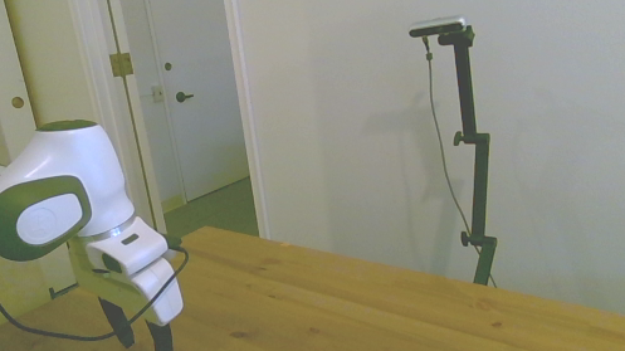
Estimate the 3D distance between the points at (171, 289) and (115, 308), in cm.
15.3
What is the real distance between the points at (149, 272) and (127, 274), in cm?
2.5
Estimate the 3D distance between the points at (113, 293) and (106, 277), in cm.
2.4
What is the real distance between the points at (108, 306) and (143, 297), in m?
0.129
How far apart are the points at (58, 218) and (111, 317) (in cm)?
24.4
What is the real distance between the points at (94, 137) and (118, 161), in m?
0.045
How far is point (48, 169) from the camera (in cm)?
53.9
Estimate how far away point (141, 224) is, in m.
0.631
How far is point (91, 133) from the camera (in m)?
0.573
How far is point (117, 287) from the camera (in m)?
0.643
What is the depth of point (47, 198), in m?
0.517
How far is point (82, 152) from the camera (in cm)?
56.3
